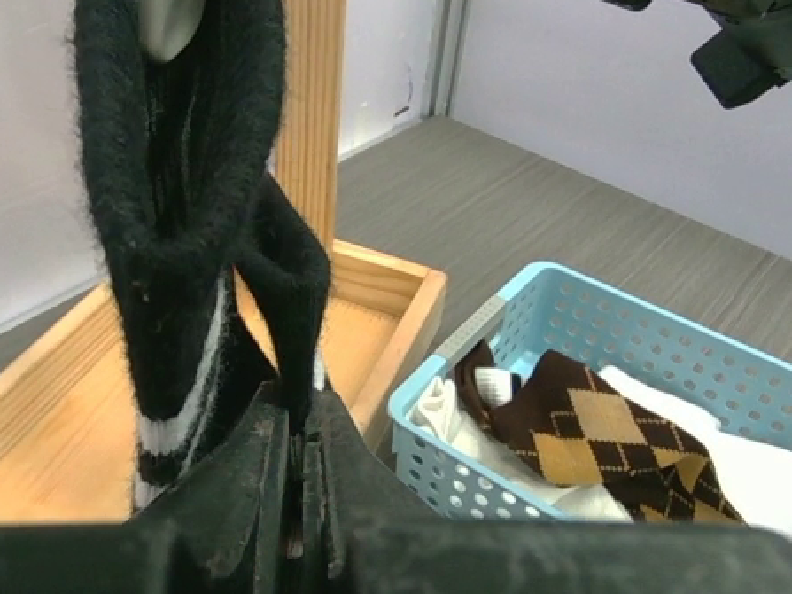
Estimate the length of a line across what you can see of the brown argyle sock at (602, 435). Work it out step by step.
True span ≈ 6.3 cm
Edge pixels: (571, 485), (626, 400)
Apparent span = √((626 - 571)² + (485 - 400)²) = 101 px
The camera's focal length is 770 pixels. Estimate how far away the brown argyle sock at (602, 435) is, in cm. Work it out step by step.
Distance = focal length · true span / apparent span = 770 · 6.3 / 101 = 48.0 cm
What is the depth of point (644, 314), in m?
0.538
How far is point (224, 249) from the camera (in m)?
0.086
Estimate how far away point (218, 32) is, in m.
0.097
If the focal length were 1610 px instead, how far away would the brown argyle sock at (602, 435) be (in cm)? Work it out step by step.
Distance = focal length · true span / apparent span = 1610 · 6.3 / 101 = 100.4 cm
